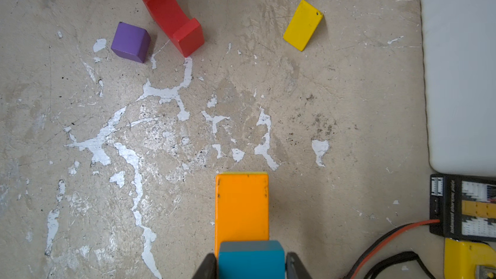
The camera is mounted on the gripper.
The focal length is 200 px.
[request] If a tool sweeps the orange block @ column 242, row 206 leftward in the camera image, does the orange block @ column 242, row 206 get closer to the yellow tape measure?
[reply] No
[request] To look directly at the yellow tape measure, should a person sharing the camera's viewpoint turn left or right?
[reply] Right
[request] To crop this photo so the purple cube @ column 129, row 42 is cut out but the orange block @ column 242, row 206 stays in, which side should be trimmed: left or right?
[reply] Left
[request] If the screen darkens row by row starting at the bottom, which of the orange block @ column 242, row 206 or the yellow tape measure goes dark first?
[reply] The yellow tape measure
